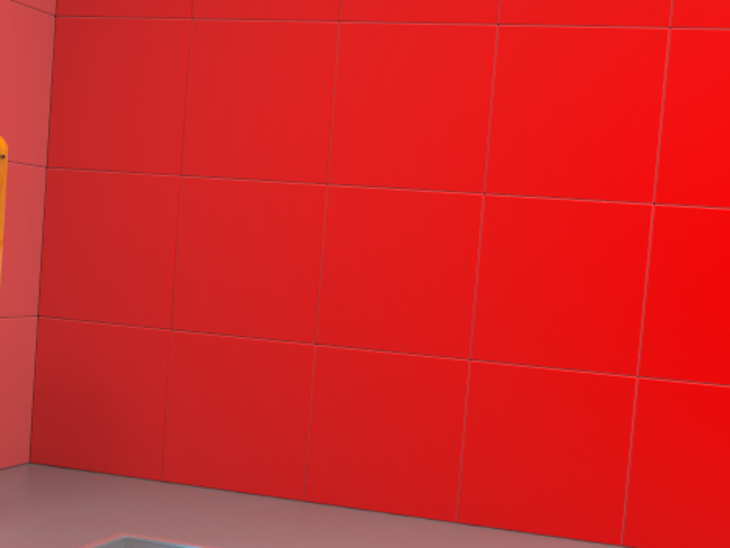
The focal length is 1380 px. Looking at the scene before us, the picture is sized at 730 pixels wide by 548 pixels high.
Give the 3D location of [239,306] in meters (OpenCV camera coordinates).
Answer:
(-0.40, 0.11, 4.41)

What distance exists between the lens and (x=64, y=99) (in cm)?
461

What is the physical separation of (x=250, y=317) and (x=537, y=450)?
39.5 inches

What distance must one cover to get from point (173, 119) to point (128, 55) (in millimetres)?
267

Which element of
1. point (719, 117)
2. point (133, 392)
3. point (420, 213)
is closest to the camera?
point (719, 117)

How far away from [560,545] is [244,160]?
1550 mm

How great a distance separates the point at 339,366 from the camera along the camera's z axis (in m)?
4.31

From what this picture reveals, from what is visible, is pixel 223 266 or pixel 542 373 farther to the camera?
pixel 223 266

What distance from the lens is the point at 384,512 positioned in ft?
14.0

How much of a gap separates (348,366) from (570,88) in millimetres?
1071

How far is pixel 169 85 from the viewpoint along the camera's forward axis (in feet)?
14.7

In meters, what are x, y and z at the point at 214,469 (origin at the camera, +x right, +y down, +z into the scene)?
(-0.49, 0.63, 4.44)

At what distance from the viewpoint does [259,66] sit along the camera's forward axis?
4397mm

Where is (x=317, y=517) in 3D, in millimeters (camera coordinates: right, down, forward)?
(-142, 729, 4105)

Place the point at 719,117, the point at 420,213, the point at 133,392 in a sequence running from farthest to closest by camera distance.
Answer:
the point at 133,392
the point at 420,213
the point at 719,117

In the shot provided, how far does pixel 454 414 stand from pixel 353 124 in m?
0.95

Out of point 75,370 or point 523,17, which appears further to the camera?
point 75,370

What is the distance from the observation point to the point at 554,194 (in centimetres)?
410

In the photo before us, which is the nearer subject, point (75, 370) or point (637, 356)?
point (637, 356)

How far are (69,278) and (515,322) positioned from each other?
1.52 m

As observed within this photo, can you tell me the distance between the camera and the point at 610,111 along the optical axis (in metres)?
4.06

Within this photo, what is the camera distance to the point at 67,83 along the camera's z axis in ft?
15.1

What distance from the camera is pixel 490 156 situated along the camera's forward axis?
164 inches
